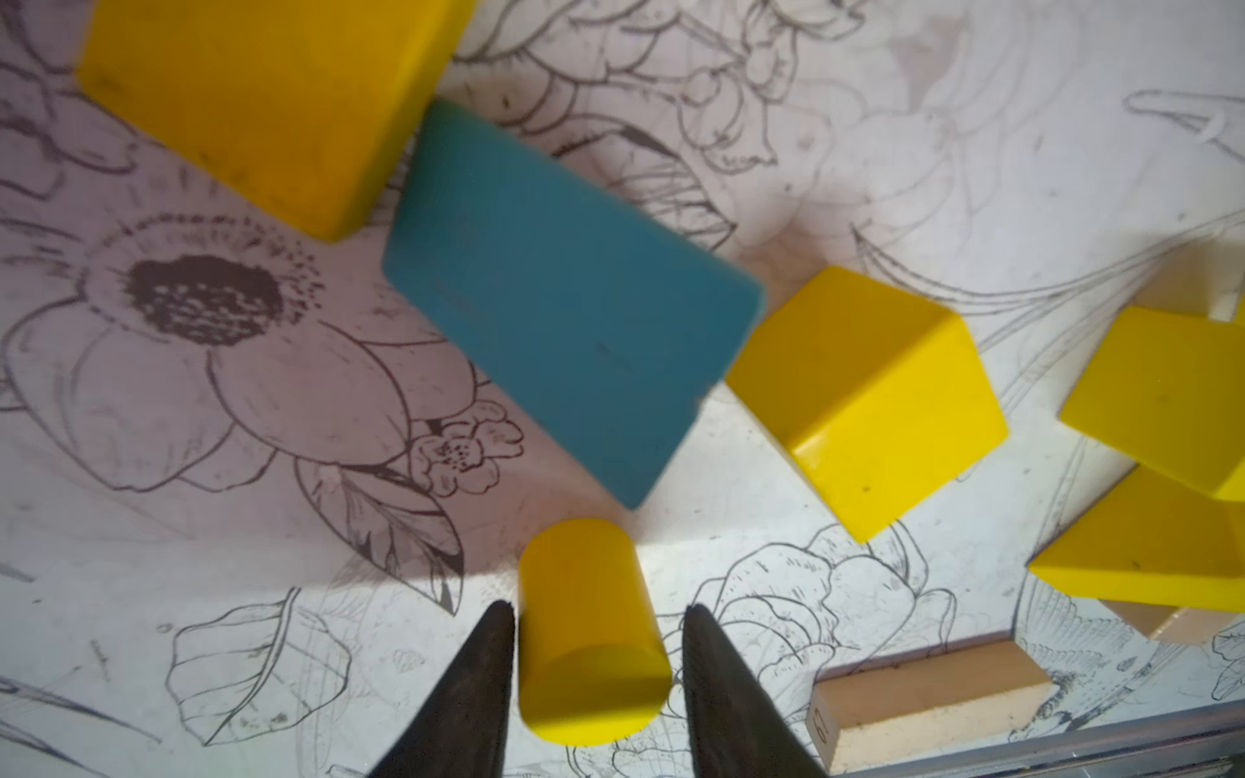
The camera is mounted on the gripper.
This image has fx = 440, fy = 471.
How much is the width of the cylinder at [587, 640] (millimeters)? Answer in JSON.
Answer:
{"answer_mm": 27}
I'd like the distance from the camera to the cylinder at [587, 640]. [millimeters] Answer in JSON.
Answer:
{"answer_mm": 78}
